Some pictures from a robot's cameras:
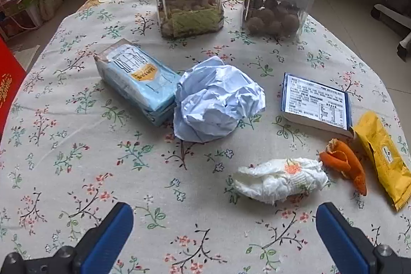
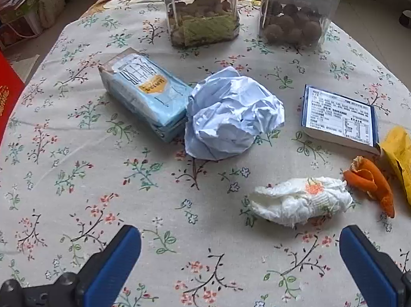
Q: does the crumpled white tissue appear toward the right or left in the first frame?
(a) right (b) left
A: a
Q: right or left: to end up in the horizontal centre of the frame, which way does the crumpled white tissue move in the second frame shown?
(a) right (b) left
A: b
